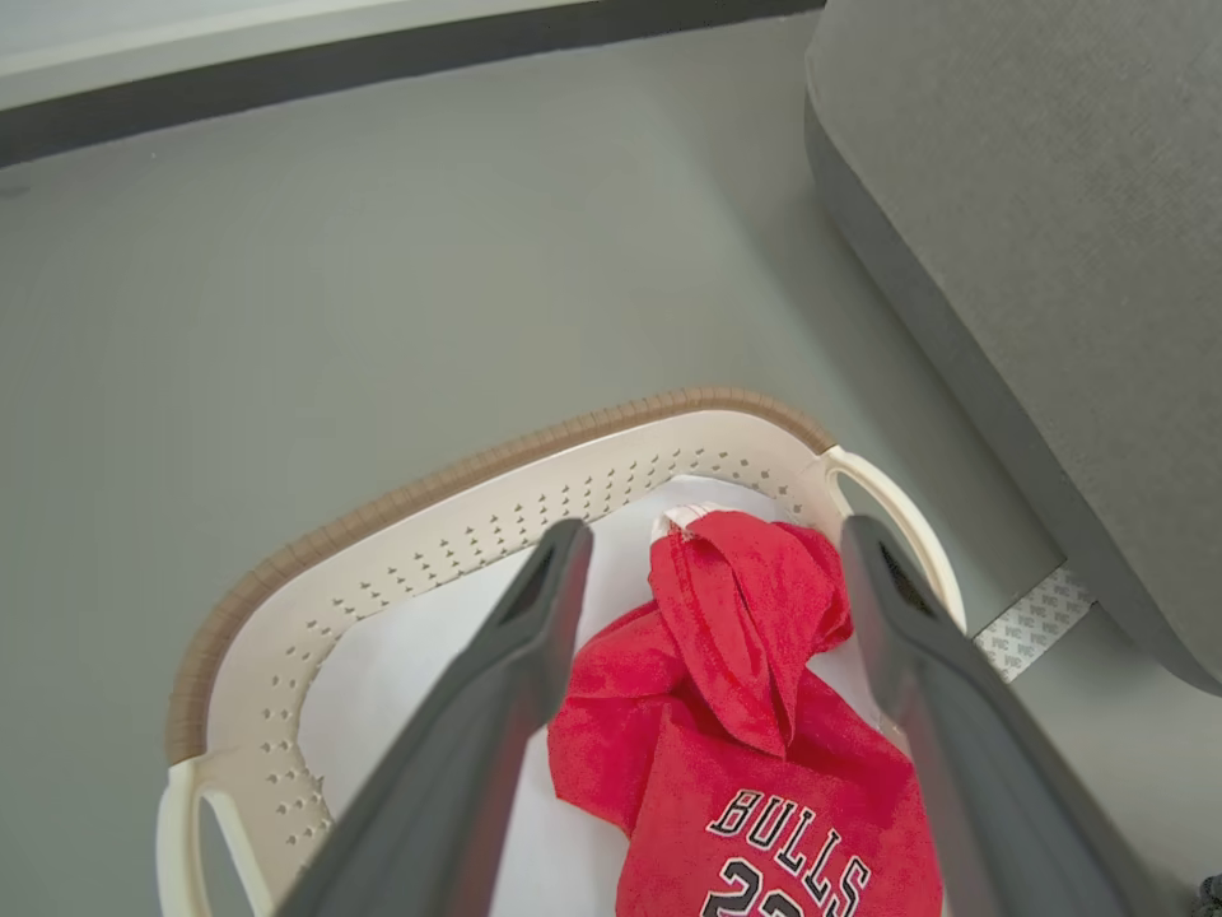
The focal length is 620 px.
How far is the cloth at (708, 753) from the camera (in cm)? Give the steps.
Actual size ~ 13.4 cm
Endpoints: (572, 802), (847, 704)
Size in pixels = sqrt((847 - 572)**2 + (802 - 704)**2) = 292 px
Distance from the camera = focal length * actual size / size in pixels = 620 * 13.4 / 292 = 28.5 cm
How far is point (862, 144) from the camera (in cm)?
42.7
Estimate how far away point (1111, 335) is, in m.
0.336
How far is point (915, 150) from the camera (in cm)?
39.3
